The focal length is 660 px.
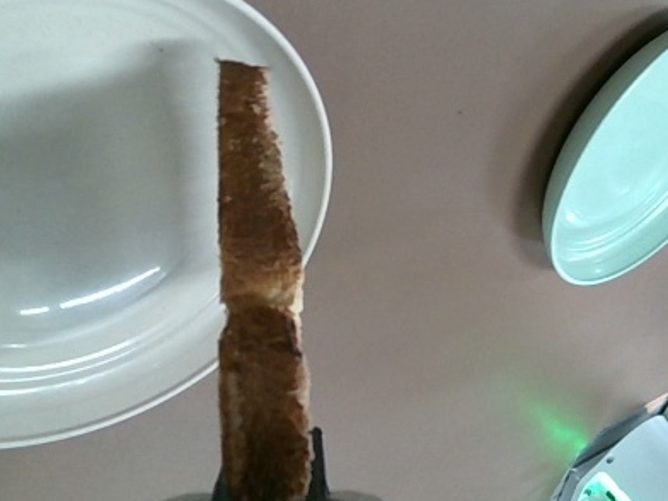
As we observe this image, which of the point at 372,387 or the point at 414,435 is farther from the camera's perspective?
the point at 414,435

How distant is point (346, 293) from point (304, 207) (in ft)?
0.327

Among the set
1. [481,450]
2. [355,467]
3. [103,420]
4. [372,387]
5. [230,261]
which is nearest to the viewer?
[230,261]

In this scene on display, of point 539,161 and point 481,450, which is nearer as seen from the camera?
point 539,161

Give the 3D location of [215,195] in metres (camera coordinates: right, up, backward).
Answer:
(-0.047, 0.022, -0.259)

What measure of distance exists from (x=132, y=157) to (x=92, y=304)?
6.5 cm

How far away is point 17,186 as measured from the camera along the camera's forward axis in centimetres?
21.7

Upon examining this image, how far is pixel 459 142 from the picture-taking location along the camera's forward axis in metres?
0.344

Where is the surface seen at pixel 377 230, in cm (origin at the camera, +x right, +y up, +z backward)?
(2.3, 1.1, -35.1)

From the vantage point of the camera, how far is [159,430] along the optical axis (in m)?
0.352

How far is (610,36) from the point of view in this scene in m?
0.361

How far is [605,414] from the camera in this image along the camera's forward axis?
0.776 m

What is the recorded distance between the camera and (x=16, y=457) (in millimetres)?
307

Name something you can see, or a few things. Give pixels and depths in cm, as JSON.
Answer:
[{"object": "slice", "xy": [261, 365], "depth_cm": 12.9}]

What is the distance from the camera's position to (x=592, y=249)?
46.7cm

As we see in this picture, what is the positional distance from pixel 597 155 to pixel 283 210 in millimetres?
321

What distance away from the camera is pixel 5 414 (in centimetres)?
26.2

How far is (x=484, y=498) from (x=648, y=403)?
280 mm
